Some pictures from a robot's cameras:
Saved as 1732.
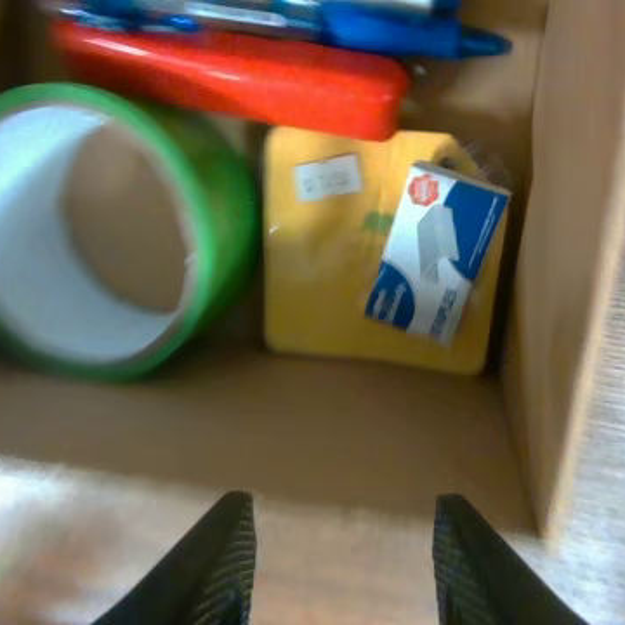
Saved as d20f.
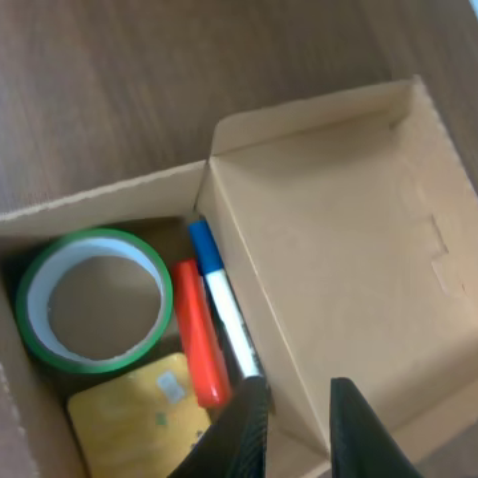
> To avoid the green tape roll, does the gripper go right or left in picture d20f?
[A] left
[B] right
B
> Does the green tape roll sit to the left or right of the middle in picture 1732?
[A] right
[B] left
B
